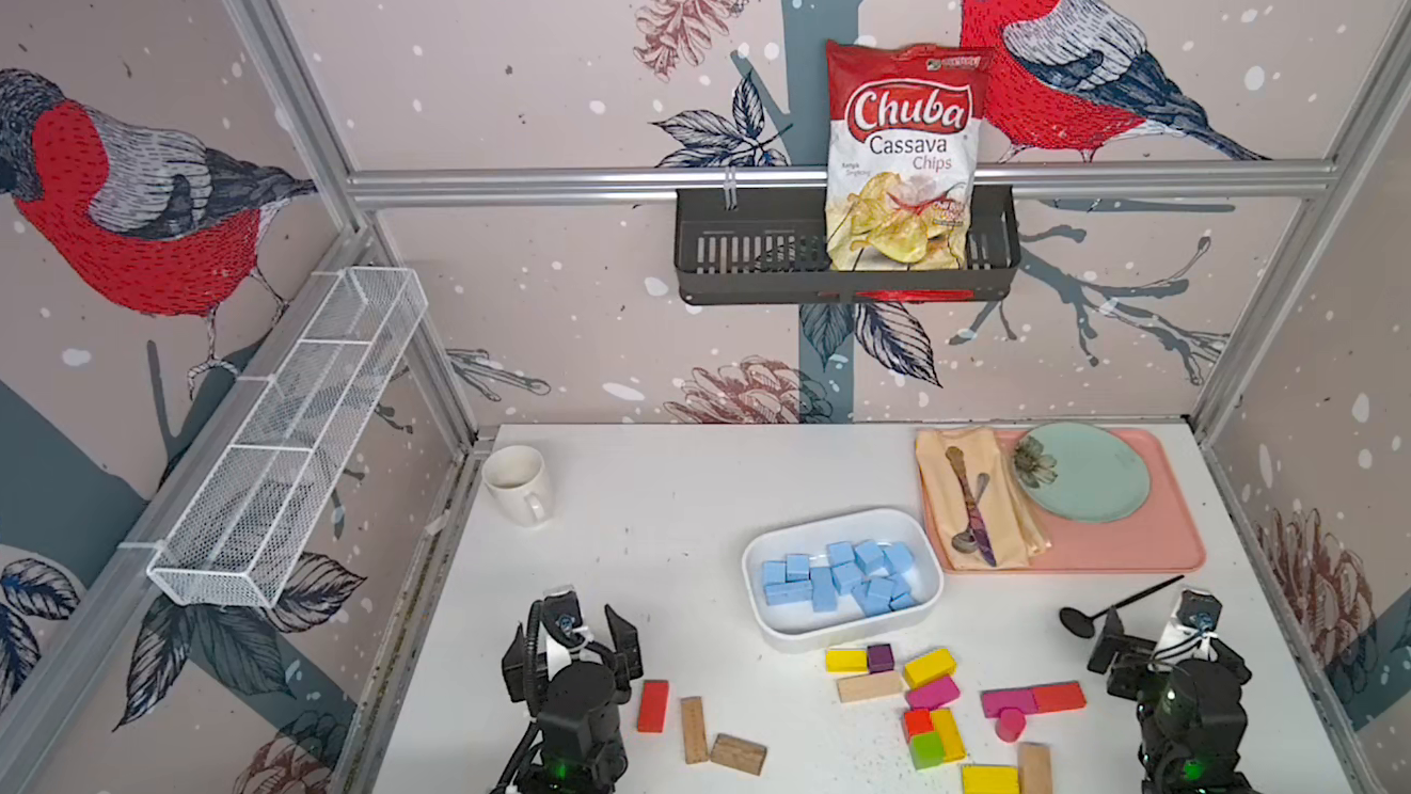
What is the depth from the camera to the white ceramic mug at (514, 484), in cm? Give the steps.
Edge pixels: (514, 444), (514, 524)
Real size ≈ 11.0 cm
Apparent size = 524 - 444 = 80 px
Focal length ≈ 780 px
Distance = focal length * real size / apparent size = 780 * 11.0 / 80 = 107.2 cm
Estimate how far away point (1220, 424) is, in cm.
122.9
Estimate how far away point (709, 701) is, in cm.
93.7
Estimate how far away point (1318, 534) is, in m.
1.012
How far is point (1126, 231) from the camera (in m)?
1.022
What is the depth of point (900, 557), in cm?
104.3
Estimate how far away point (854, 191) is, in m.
0.885
